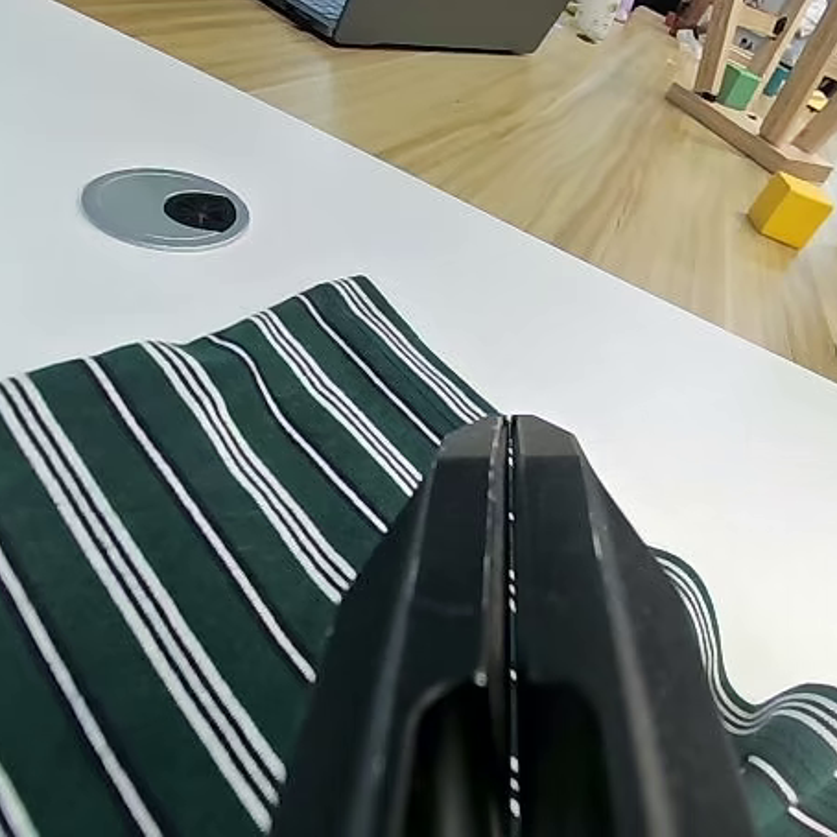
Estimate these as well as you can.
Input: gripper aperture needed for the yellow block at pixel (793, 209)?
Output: 2.3 in.
